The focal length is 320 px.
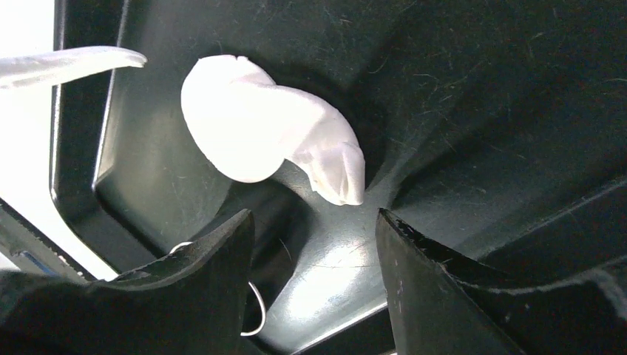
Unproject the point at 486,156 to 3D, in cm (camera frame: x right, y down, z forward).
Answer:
(6.7, -0.9, 12.5)

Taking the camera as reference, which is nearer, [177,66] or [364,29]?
[364,29]

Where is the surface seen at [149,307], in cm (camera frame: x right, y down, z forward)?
(-2.8, 2.2, 5.4)

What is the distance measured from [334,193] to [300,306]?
0.115 m

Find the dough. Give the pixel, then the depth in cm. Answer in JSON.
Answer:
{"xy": [251, 133], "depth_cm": 15.8}

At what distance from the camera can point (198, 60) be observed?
155mm

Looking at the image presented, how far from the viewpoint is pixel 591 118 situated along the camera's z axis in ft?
0.346

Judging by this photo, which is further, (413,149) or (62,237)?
(62,237)

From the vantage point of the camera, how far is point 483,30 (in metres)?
0.107

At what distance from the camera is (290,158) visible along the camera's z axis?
14.6 centimetres

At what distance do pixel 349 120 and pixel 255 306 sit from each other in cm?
11.5

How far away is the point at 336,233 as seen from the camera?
17.5 centimetres

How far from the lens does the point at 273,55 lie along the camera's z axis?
142mm

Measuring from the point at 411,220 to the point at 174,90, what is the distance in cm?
14.4

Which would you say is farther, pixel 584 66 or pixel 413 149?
pixel 413 149

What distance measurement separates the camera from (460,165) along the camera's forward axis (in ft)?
0.427

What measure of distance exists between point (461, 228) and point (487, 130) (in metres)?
0.047

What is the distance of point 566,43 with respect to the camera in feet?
0.325
